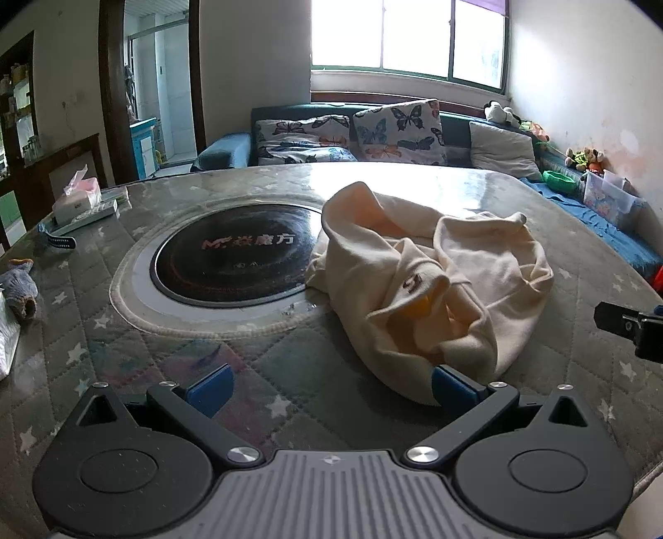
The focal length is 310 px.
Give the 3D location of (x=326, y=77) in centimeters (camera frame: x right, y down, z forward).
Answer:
(-5.0, -190.0, 224.8)

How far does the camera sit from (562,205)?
142.9cm

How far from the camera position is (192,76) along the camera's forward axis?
1.61 metres

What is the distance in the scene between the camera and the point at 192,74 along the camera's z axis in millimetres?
1598

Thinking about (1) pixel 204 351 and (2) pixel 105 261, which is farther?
(2) pixel 105 261

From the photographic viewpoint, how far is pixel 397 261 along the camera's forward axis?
223 mm

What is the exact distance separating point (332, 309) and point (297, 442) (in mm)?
118

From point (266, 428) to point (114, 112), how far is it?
8.848 ft

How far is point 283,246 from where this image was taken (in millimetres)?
338

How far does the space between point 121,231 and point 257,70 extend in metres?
1.94

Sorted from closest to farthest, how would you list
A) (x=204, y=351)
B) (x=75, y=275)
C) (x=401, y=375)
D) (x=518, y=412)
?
(x=518, y=412)
(x=401, y=375)
(x=204, y=351)
(x=75, y=275)

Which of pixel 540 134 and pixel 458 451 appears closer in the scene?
pixel 458 451

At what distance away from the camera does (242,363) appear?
0.672 ft

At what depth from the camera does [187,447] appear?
0.198ft

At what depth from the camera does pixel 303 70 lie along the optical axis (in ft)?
5.66

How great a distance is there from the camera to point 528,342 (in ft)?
0.71

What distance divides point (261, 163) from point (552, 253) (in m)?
1.66

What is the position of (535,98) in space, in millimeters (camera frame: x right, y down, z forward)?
(1903, -1803, 1973)

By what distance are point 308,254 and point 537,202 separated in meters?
0.50

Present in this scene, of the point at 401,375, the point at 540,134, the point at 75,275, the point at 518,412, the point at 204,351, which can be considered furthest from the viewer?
the point at 540,134

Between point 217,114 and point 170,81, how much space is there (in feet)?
8.09

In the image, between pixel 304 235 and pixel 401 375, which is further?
pixel 304 235

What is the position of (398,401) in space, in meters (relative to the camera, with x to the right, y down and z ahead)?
(0.042, 0.069, 0.182)
